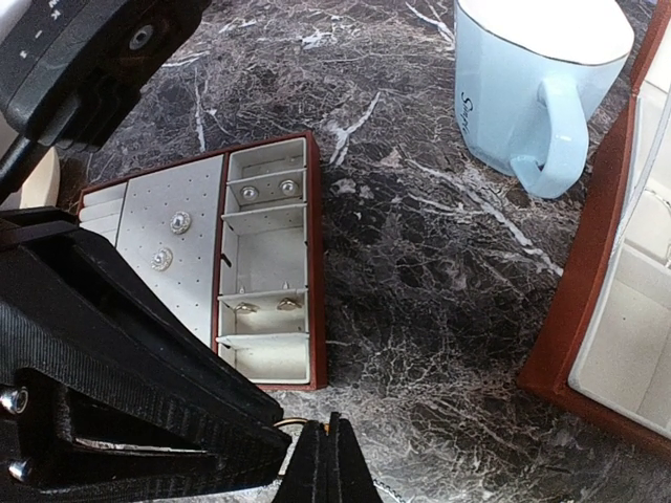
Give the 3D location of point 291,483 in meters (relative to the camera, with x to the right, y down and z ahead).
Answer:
(-0.007, 0.047, 0.063)

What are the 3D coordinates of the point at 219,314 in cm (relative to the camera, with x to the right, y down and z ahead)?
(-6.0, 3.6, 19.7)

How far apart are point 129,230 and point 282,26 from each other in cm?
23.5

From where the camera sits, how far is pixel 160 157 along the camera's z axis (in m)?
0.28

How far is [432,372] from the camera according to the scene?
0.593 ft

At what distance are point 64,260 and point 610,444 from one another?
0.26 m

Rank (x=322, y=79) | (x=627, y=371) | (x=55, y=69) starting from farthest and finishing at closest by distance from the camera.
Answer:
(x=322, y=79), (x=627, y=371), (x=55, y=69)

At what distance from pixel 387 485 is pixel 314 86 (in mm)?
279

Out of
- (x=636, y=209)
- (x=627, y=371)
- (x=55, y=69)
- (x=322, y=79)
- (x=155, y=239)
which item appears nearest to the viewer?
(x=55, y=69)

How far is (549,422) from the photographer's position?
0.508 feet

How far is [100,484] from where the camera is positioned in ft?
0.20

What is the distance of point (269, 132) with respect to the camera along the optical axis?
0.844 ft

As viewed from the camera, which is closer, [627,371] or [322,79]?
[627,371]

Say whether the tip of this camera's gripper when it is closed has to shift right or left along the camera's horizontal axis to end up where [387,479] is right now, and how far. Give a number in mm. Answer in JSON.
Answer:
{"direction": "right", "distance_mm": 33}

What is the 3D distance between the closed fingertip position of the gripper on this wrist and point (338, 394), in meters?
0.10

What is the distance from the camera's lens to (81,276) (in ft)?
0.25

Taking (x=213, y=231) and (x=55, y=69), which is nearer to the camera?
(x=55, y=69)

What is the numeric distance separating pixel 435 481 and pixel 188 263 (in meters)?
0.19

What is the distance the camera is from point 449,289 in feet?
0.63

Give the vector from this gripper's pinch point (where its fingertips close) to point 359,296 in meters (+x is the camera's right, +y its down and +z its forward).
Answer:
(0.019, -0.027, 0.111)

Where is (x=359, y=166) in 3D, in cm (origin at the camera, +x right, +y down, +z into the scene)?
(2.2, -5.6, 23.0)

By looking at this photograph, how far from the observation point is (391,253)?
0.21 meters

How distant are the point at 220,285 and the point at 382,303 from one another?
0.09 meters

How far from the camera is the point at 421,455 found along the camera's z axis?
0.17 metres

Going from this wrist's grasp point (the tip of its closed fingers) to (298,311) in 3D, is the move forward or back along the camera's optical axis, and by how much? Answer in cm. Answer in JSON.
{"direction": "forward", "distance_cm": 11.1}

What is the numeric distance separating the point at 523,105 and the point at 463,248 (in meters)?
0.09

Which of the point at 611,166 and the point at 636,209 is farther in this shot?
the point at 611,166
